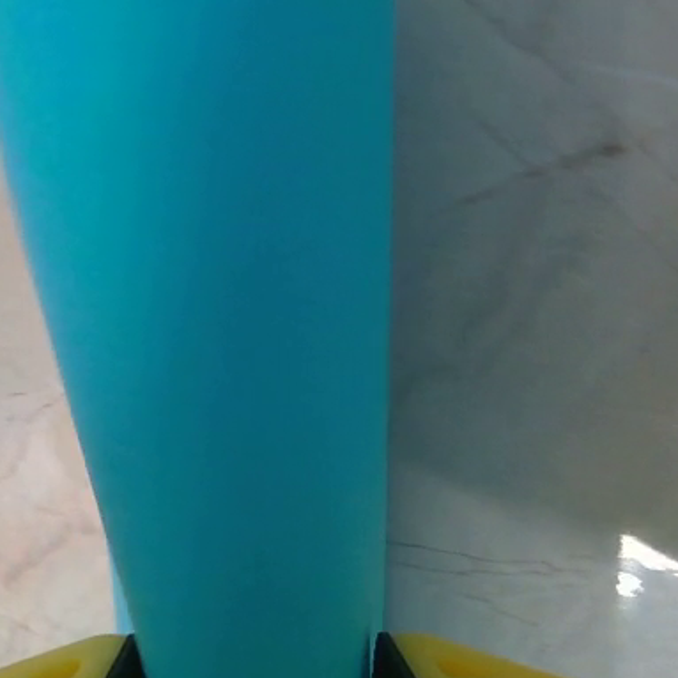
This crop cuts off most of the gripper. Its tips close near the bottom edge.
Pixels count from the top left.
Distance of the smooth teal sheet at [193, 128] from the gripper fingertips (cm)? Roughly is fine.
Answer: 7
